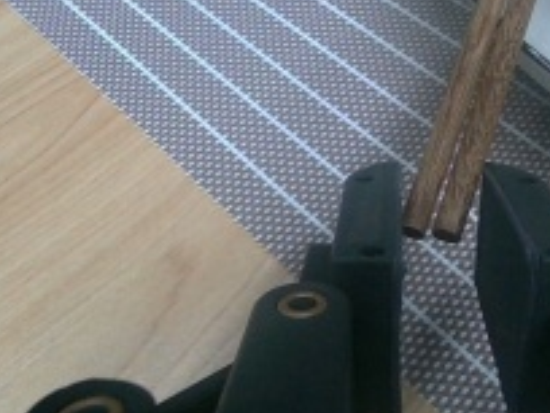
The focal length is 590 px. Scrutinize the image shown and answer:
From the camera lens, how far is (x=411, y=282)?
0.414 ft

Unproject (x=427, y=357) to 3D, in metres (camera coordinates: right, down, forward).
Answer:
(0.031, 0.031, 0.118)

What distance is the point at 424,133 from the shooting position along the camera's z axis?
14.3cm

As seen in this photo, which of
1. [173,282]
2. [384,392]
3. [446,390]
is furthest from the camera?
[173,282]

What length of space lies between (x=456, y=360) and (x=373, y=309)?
49 mm

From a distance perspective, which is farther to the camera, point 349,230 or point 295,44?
point 295,44

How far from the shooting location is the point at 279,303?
0.074 meters

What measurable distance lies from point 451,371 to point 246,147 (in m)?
0.074

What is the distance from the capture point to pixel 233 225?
0.468ft

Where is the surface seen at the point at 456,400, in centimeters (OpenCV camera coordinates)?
(3.6, 3.9, 11.3)

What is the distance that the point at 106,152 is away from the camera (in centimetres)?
16.1

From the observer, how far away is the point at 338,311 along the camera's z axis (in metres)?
0.071

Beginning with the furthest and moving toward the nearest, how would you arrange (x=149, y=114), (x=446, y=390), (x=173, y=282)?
(x=149, y=114), (x=173, y=282), (x=446, y=390)

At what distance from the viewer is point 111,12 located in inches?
7.32

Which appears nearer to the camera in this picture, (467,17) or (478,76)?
(478,76)

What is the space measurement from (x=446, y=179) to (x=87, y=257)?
0.293ft

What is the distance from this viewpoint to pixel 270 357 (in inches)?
2.55

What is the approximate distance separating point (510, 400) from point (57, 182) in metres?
0.123

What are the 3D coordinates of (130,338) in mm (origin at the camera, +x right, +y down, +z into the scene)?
(-30, 29, 135)

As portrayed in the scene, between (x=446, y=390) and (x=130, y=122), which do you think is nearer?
(x=446, y=390)

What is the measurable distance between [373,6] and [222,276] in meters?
0.089

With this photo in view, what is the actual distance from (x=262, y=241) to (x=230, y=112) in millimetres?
40

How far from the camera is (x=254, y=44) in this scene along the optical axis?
0.168 meters
